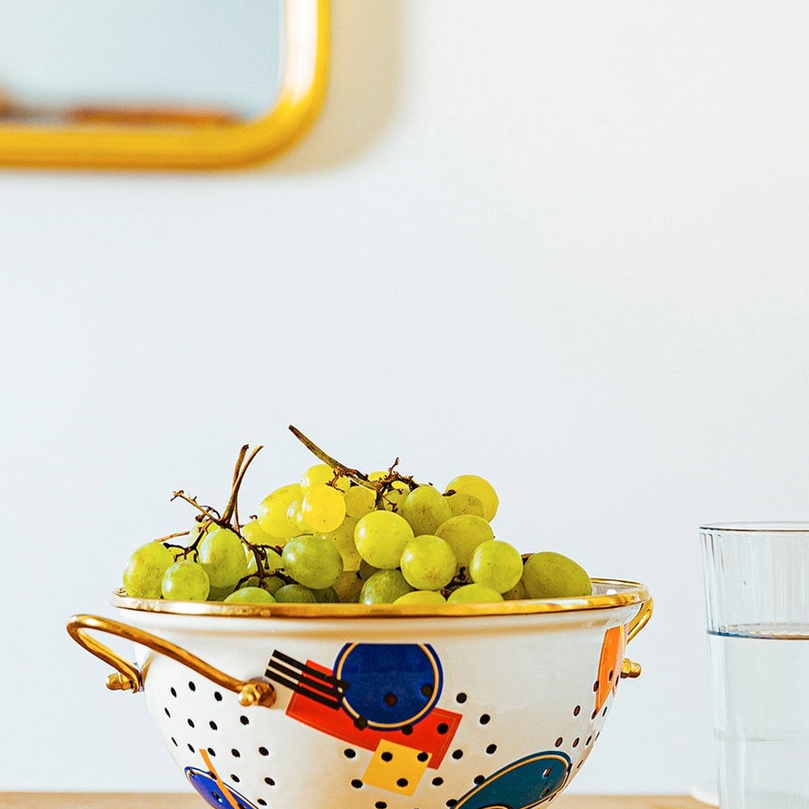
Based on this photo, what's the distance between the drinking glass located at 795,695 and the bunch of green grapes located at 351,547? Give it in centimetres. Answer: 18.9 centimetres.
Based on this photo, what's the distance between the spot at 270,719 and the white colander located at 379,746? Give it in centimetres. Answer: 4.1 centimetres.
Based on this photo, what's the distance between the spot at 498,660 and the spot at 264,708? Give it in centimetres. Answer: 8.7 centimetres.
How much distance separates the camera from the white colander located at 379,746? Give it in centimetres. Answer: 83.1 centimetres.
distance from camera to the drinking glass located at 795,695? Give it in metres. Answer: 0.918 metres.
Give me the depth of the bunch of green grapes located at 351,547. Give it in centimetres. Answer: 88.8 centimetres.
